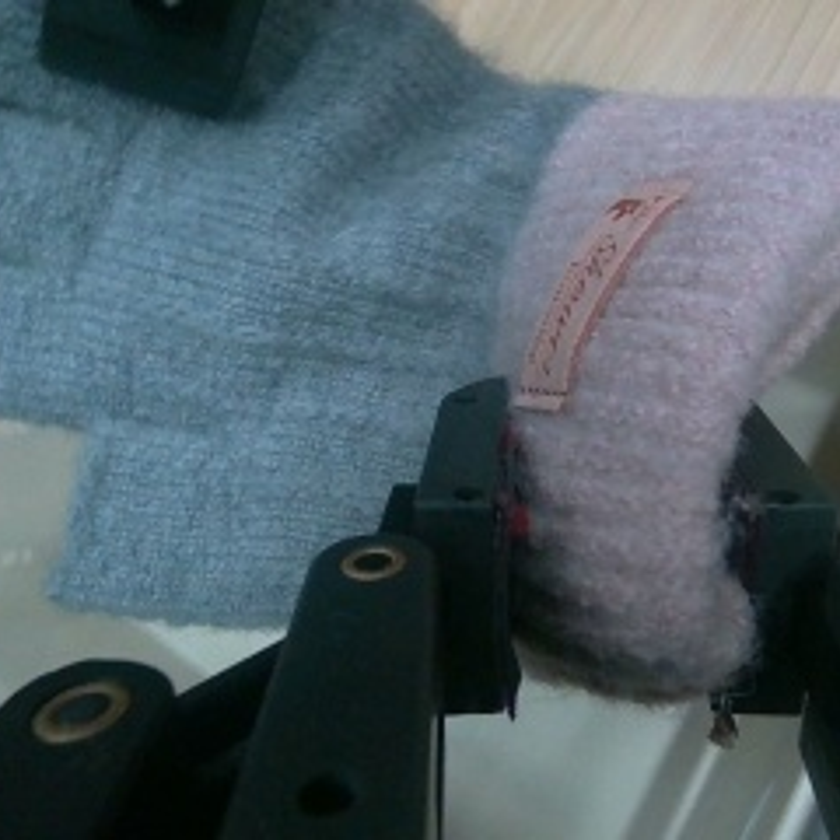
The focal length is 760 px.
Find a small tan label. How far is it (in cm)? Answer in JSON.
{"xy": [610, 243], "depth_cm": 9.4}
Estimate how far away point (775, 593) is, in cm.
7.9
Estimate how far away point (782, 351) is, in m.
0.09
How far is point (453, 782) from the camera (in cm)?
23.0
